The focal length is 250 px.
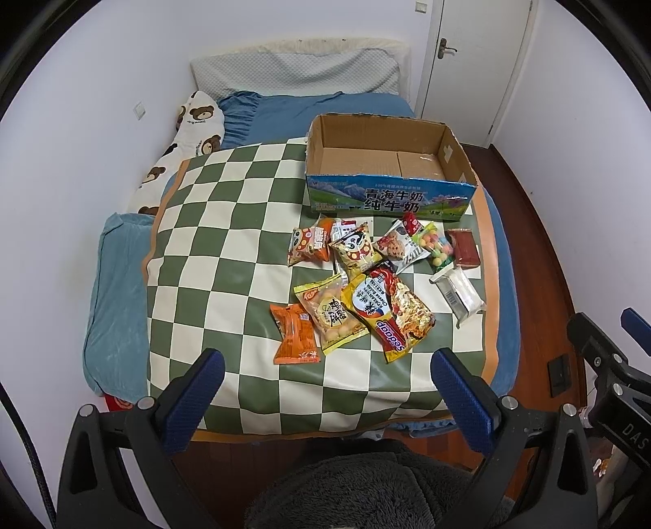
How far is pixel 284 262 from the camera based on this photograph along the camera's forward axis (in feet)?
1.53

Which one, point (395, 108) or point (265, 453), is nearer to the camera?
point (265, 453)

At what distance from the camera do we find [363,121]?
0.53 meters

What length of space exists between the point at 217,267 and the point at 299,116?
4.162ft

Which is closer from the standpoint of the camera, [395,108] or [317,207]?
[317,207]

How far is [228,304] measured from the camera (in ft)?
1.43

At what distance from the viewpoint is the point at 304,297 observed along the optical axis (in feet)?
1.43

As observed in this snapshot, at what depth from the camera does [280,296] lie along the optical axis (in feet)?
1.46

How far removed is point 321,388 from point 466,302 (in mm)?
306

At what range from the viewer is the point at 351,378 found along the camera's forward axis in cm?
39.3

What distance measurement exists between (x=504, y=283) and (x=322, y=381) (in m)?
0.45

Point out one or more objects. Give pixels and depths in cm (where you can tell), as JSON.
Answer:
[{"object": "noodle packet", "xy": [391, 311], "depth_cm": 41.4}, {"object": "checkered blanket", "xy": [212, 228], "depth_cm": 49.6}, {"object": "orange packet", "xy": [295, 334], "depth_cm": 41.6}, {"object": "cardboard milk box", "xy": [389, 175]}]

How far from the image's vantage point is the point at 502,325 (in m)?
0.44

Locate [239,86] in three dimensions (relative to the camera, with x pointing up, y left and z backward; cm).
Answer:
(136.2, 63.1, -133.8)

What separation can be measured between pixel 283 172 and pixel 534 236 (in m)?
1.99

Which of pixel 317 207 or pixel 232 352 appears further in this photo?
pixel 317 207

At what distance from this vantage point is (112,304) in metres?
0.65

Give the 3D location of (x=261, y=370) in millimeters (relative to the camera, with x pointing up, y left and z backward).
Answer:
(-164, 114, -402)
